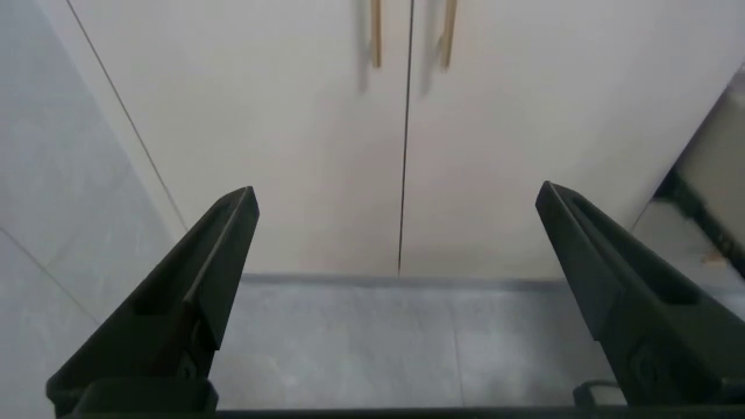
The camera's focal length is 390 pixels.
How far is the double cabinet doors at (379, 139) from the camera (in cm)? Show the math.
Physical size ≈ 76.9 cm
Opposite edges: (142, 139), (688, 139)
Size in the image = 688 - 142 = 546 px
Depth = focal length × physical size / size in the image = 390 × 76.9 / 546 = 54.9 cm
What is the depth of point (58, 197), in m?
0.472
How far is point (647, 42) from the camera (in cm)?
43.4
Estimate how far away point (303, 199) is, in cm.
63.1
